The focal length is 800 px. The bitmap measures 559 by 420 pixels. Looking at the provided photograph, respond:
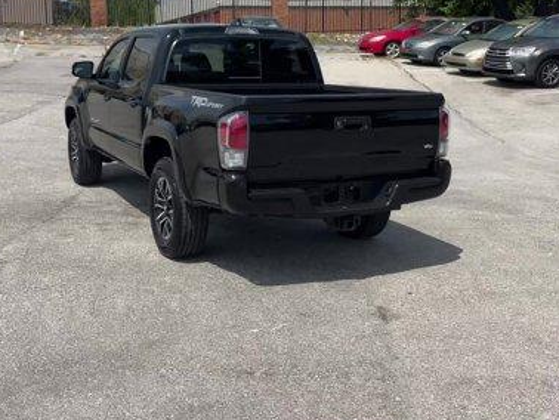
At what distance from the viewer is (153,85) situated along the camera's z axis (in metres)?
6.63

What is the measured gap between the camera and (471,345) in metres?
4.65

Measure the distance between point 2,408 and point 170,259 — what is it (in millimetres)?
2475

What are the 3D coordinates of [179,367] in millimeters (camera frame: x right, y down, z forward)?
(-528, 831, 4273)

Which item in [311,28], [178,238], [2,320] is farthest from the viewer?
[311,28]

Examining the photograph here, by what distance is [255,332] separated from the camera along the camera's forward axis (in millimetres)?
4785

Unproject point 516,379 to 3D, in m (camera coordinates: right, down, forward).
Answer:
(1.23, 0.87, 4.21)

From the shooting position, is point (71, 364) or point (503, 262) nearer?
point (71, 364)

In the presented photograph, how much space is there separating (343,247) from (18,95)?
1199cm

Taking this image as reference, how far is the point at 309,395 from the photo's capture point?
3992mm

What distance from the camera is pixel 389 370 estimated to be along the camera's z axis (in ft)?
14.1

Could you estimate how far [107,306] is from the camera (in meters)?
5.15

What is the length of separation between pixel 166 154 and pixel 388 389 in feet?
9.97

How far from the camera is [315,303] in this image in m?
5.29

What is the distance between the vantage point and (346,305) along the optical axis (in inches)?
208

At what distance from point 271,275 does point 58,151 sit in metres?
5.91

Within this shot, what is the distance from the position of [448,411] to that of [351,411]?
46 centimetres

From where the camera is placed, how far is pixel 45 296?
5.31 metres

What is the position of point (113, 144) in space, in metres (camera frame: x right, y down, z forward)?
(-1.57, -0.62, 7.55)

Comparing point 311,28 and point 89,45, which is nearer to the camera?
point 89,45

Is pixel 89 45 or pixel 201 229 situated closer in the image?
pixel 201 229

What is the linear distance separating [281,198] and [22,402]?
221 centimetres

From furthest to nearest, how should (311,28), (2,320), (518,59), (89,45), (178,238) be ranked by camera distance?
(311,28)
(89,45)
(518,59)
(178,238)
(2,320)
